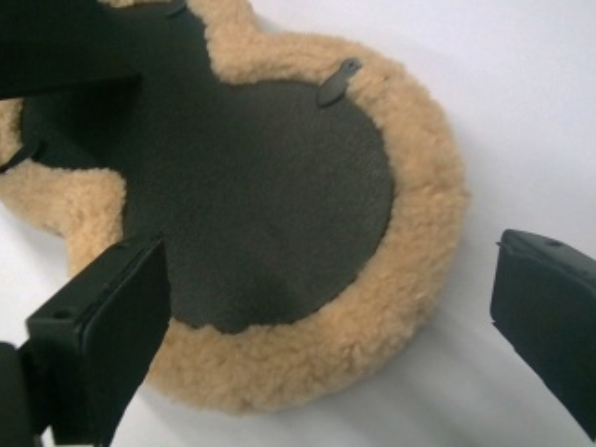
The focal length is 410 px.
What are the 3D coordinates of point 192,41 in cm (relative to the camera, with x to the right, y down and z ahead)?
(-4.3, -7.4, 16.4)

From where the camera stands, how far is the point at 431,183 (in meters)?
0.115

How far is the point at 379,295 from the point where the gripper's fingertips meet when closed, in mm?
19

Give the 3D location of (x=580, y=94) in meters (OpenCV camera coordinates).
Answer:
(0.103, -0.047, 0.148)

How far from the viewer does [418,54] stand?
0.559 feet

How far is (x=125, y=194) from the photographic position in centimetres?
14.2

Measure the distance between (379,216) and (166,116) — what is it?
0.292ft

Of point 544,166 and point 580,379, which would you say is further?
point 544,166

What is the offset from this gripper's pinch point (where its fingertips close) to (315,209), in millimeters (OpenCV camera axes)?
(-2, -11, 12)

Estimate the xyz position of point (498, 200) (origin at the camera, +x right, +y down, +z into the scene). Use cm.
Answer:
(6.8, -0.8, 13.9)

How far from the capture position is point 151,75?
0.162 meters

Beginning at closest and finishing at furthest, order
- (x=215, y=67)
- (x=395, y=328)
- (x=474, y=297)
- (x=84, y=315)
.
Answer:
(x=84, y=315) < (x=395, y=328) < (x=474, y=297) < (x=215, y=67)

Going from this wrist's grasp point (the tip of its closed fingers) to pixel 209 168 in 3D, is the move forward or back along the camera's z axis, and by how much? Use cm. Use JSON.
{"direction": "forward", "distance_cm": 2.6}

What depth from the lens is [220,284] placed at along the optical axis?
0.122 meters

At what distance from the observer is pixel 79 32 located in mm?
183

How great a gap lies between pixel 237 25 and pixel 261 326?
0.115m

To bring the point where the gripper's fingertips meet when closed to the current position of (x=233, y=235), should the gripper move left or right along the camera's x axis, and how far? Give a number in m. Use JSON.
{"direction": "left", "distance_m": 0.028}

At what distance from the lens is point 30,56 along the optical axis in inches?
5.34

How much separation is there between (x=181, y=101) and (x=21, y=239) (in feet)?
0.318

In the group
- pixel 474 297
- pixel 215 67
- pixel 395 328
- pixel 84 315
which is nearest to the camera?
pixel 84 315

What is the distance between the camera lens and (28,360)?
6.0 cm

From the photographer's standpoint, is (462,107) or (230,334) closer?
(230,334)

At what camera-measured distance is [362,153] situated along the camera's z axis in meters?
0.127

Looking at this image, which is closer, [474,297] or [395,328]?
[395,328]

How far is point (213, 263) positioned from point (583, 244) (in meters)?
0.116

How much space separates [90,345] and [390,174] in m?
0.092
